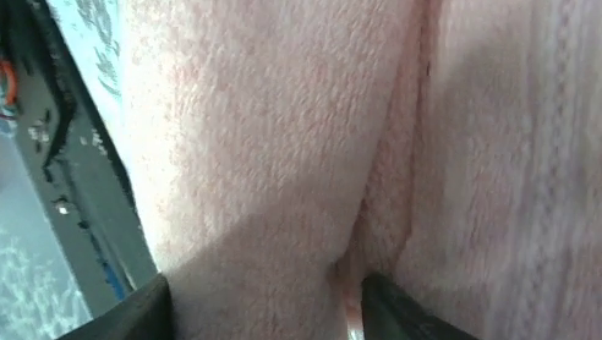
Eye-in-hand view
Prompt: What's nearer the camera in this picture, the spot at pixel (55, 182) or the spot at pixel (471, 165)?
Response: The spot at pixel (471, 165).

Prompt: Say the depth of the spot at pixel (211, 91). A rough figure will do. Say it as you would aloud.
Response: One hundred twelve millimetres.

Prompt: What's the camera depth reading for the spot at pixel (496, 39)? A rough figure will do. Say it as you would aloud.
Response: One hundred twenty-two millimetres.

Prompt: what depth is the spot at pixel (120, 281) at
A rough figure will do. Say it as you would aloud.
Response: Three hundred five millimetres.

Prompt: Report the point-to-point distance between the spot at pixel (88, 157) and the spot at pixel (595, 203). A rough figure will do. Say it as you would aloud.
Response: Two hundred sixty millimetres.

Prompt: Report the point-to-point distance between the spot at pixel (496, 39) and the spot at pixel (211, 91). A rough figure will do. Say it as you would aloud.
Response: Sixty-three millimetres.

